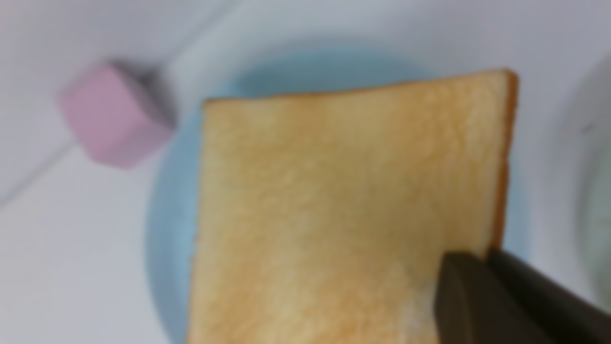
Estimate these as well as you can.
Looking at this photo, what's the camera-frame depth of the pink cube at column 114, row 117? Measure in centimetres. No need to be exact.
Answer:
The camera sees the pink cube at column 114, row 117 at a depth of 20 centimeters.
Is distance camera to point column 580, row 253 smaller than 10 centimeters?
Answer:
nope
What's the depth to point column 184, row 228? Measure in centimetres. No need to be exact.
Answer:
The camera sees point column 184, row 228 at a depth of 22 centimeters.
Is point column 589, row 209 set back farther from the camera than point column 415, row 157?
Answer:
yep
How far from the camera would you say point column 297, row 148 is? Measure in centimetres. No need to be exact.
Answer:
Measured from the camera, point column 297, row 148 is 13 centimeters away.
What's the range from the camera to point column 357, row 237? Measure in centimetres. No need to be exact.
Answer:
The range from the camera to point column 357, row 237 is 12 centimeters.
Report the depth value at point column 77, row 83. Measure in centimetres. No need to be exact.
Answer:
As far as I can tell, point column 77, row 83 is 21 centimeters from the camera.
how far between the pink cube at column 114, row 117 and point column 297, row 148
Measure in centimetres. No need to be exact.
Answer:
The actual distance between the pink cube at column 114, row 117 and point column 297, row 148 is close to 12 centimeters.
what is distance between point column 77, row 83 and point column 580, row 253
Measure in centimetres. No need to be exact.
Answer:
The straight-line distance between point column 77, row 83 and point column 580, row 253 is 25 centimeters.
